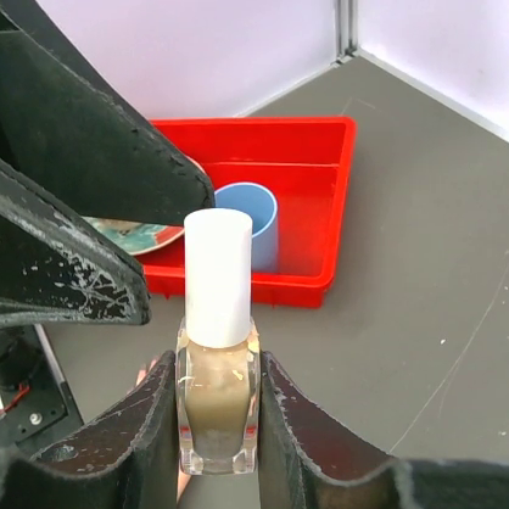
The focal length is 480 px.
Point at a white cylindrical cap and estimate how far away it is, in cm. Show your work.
Position in the image: (218, 234)
Opposite edges: (217, 208), (217, 347)
Apparent size = 347 − 208 = 139 px
True size ≈ 3.2 cm
Distance from the camera = focal length × true size / apparent size = 480 × 3.2 / 139 = 11.1 cm
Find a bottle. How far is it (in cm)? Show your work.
Position in the image: (218, 350)
Opposite edges: (178, 341), (258, 341)
Apparent size = 258 − 178 = 80 px
True size ≈ 2.0 cm
Distance from the camera = focal length × true size / apparent size = 480 × 2.0 / 80 = 12.0 cm
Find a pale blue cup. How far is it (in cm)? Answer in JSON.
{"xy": [253, 200], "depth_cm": 56.1}
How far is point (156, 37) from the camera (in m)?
0.75
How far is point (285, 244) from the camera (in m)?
0.66
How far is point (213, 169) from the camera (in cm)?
77.4
